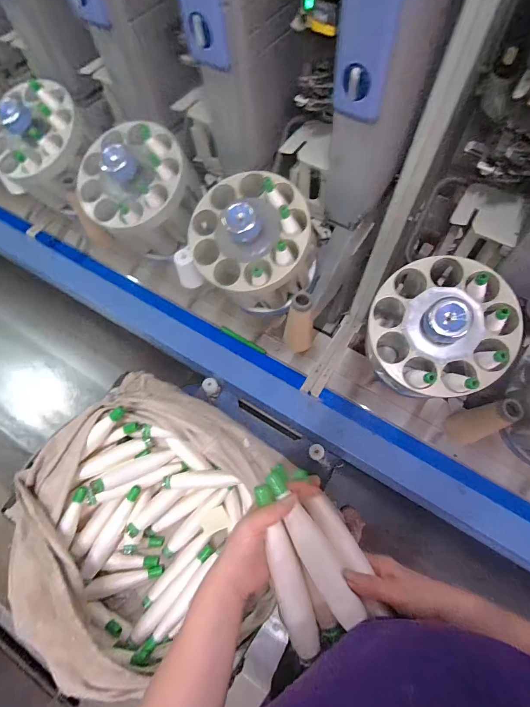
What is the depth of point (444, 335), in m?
0.53
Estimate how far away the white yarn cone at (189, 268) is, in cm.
80.9
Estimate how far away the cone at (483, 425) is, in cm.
66.2
